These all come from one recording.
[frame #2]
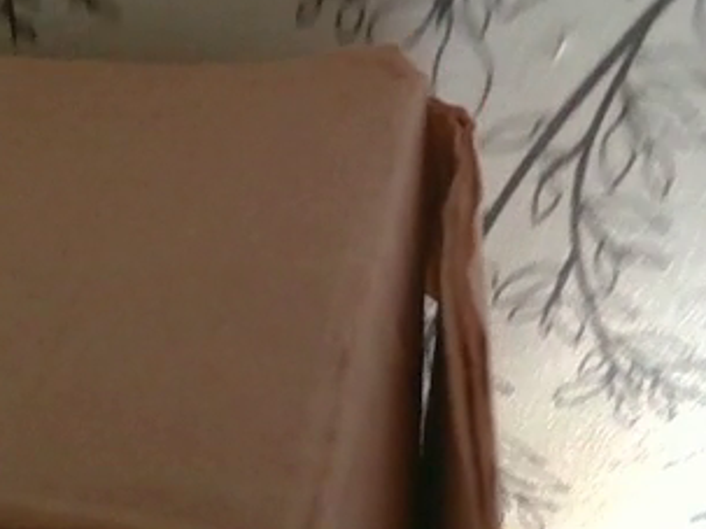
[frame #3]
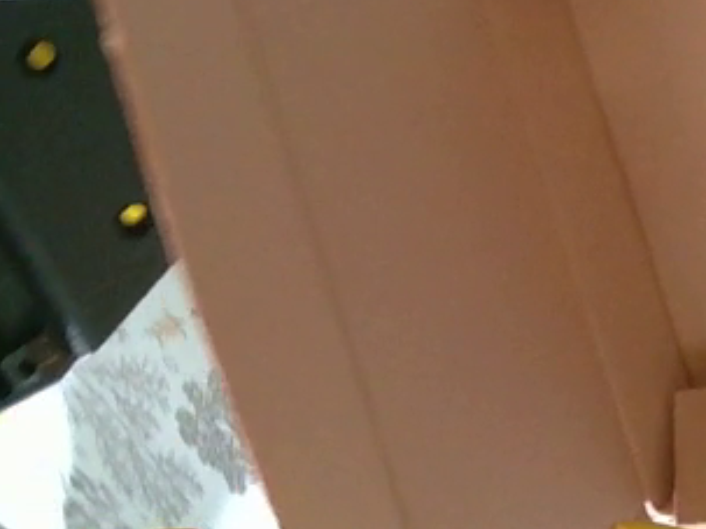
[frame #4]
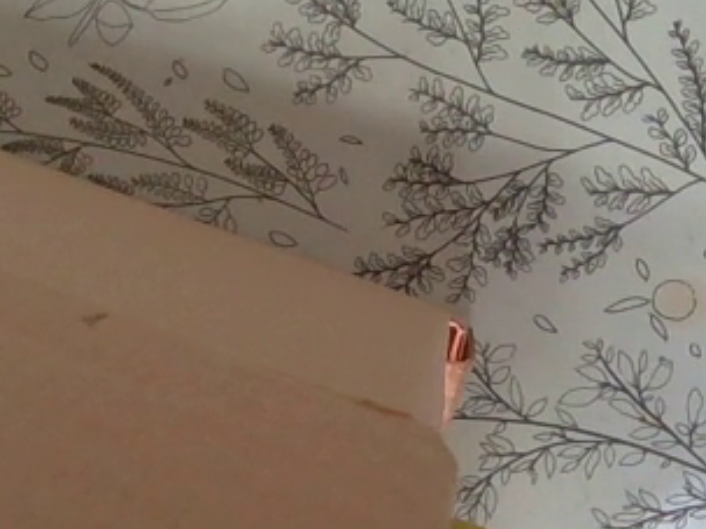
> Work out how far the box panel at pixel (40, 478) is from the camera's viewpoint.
Around 6.1 cm.
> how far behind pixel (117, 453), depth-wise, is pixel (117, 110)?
Around 14.5 cm.
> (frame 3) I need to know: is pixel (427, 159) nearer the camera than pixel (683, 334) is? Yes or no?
Yes.
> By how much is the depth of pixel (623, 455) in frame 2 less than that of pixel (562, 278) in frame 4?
10.6 cm.
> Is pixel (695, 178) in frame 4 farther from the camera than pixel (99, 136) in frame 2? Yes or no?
Yes.
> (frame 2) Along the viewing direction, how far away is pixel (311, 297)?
Around 5.4 cm.
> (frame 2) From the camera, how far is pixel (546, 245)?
Around 7.3 cm.
